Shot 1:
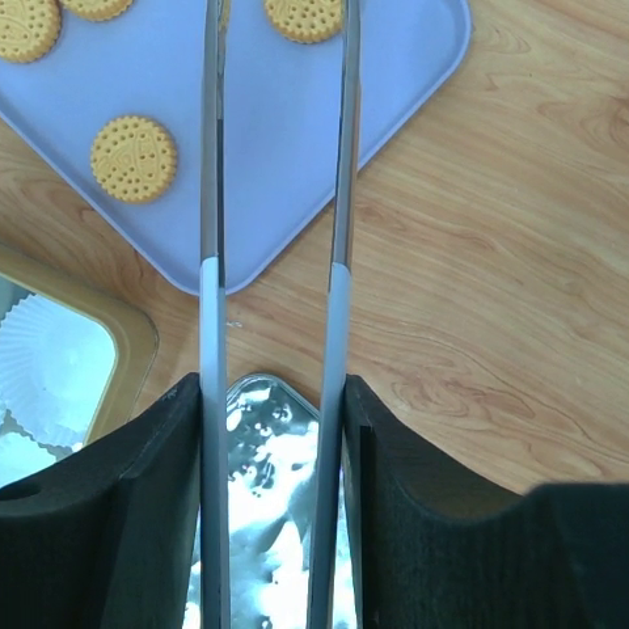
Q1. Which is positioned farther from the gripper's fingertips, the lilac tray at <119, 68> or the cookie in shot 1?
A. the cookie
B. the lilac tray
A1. B.

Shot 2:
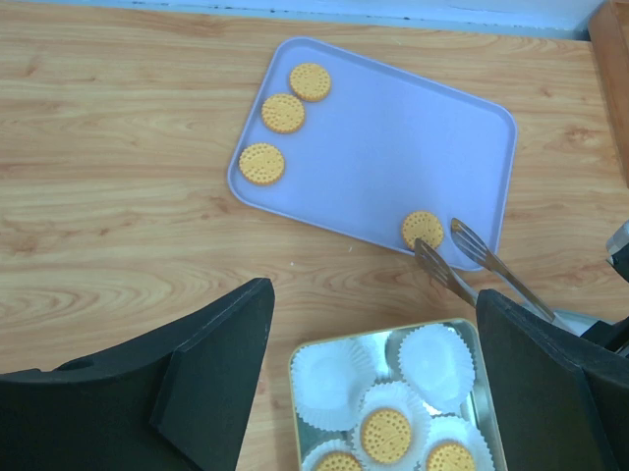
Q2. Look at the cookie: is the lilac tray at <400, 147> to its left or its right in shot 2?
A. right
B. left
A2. A.

